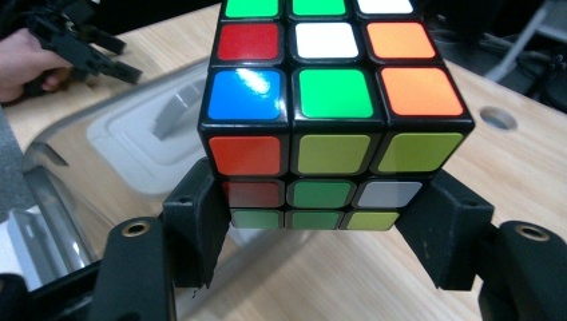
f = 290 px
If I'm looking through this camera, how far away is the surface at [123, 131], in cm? The z-distance from the camera to the surface at [123, 131] is 36.8 cm.
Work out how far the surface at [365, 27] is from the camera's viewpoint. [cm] The z-distance from the camera to the surface at [365, 27] is 7.7 cm.
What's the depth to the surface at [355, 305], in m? Measured from the camera, the surface at [355, 305] is 0.249 m away.
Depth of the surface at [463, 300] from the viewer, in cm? The surface at [463, 300] lies at roughly 25.5 cm from the camera.
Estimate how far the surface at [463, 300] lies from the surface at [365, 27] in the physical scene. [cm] The segment joining the surface at [365, 27] and the surface at [463, 300] has a length of 27.6 cm.
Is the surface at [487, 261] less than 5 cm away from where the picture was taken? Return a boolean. false
